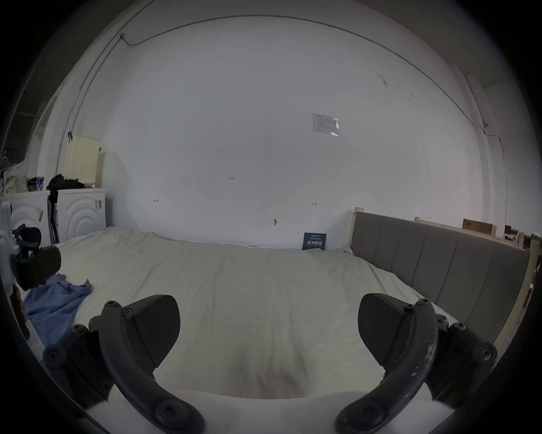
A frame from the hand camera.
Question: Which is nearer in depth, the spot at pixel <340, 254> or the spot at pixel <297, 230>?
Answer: Between the spot at pixel <340, 254> and the spot at pixel <297, 230>, the one closer to the camera is the spot at pixel <340, 254>.

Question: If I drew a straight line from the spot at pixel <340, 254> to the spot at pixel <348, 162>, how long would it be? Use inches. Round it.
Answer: The real-world distance between the spot at pixel <340, 254> and the spot at pixel <348, 162> is approximately 28 in.

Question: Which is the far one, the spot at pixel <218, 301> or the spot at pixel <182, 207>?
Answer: For the spot at pixel <218, 301> versus the spot at pixel <182, 207>, the deeper object is the spot at pixel <182, 207>.

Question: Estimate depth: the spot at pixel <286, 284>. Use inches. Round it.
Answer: The z-distance from the camera to the spot at pixel <286, 284> is 24 in.

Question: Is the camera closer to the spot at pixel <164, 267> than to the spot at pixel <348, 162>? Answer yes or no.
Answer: yes

